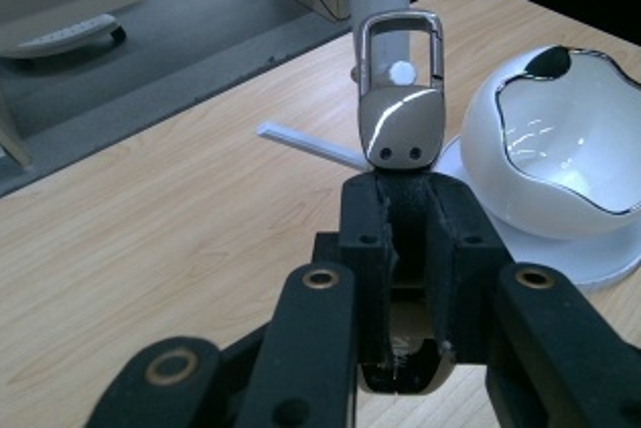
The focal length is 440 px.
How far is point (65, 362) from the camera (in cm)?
28.9
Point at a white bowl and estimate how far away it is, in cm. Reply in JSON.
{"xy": [566, 124], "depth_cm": 33.9}
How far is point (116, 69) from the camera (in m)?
1.566
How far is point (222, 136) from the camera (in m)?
0.427
